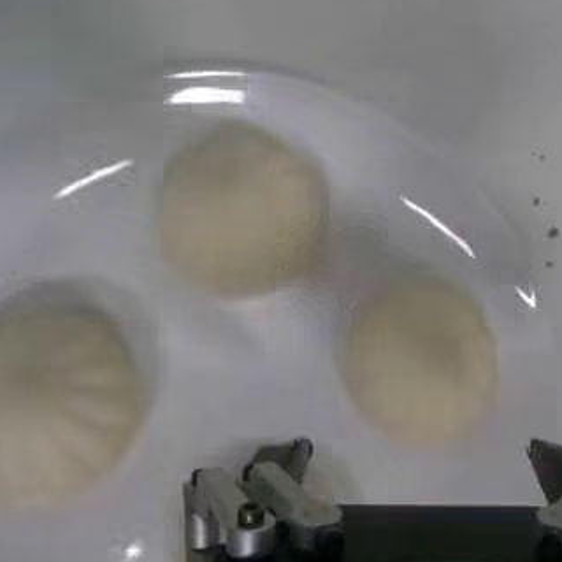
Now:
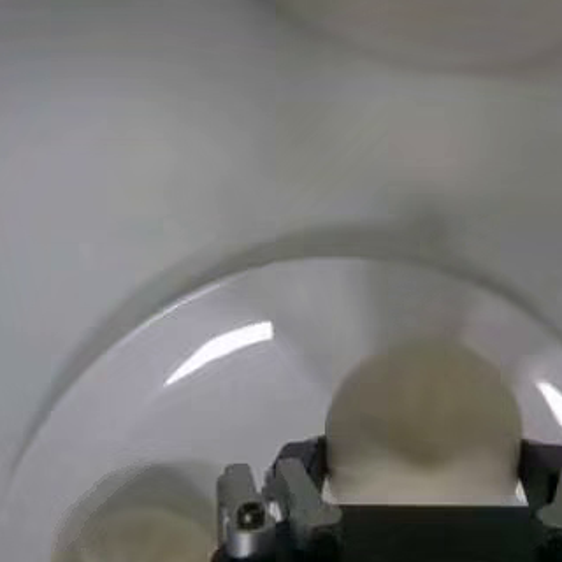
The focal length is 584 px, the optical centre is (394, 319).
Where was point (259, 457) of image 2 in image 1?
[159, 269]
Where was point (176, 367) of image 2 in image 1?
[65, 172]
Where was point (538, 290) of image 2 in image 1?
[422, 125]
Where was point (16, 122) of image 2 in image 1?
out of view
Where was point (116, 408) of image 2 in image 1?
out of view
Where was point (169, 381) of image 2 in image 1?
[58, 187]
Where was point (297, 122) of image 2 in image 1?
out of view
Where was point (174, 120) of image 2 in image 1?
out of view
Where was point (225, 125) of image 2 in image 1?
out of view
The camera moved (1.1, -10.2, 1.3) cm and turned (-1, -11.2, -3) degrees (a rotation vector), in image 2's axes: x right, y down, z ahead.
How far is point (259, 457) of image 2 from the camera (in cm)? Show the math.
Match in image 1: (159, 269)
Lens distortion: small
Corrected for the turn = (159, 269) rotated by (1, 11.2, 3) degrees = (286, 253)
Parallax in y = 253 - 457 = -204 px
Pixels from centre = 253 - 319 = -66 px
Depth = (focal length * move down - pixels from centre * move ahead) / parallax = (584 * (-10.2) - (-66) * 1.3) / (-204) = (-5956.8 - (-85.8)) / (-204) = -5871 / (-204) = 28.8 cm
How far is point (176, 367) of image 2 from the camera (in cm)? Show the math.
Match in image 1: (65, 172)
Lens distortion: small
Corrected for the turn = (65, 172) rotated by (1, 11.2, 3) degrees = (208, 161)
Parallax in y = 161 - 367 = -206 px
Pixels from centre = 161 - 319 = -158 px
Depth = (focal length * move down - pixels from centre * move ahead) / parallax = (584 * (-10.2) - (-158) * 1.3) / (-206) = (-5956.8 - (-205.4)) / (-206) = -5751.4 / (-206) = 27.9 cm
